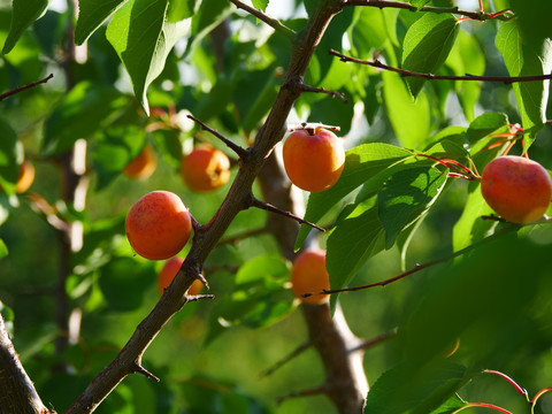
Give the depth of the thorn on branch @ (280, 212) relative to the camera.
529 mm
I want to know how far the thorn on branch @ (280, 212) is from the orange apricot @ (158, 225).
79 mm
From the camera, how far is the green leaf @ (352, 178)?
601 mm
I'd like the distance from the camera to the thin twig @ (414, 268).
562 mm
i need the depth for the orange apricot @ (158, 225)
562 mm
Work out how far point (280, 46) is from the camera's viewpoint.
771 mm
